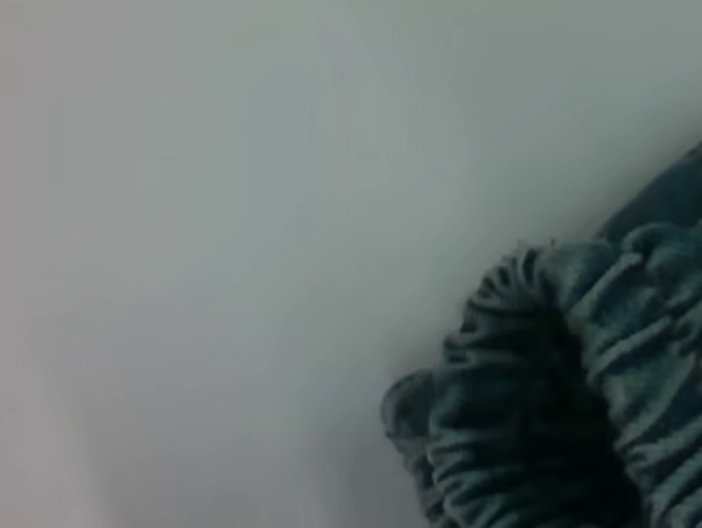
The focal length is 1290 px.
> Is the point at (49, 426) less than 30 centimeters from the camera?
yes
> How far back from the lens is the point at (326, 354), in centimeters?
25.7 centimeters
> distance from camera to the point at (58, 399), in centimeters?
25.3 centimeters
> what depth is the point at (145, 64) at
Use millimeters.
300 millimeters
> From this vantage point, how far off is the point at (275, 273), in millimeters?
268 millimeters
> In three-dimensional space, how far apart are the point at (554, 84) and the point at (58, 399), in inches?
5.2 inches
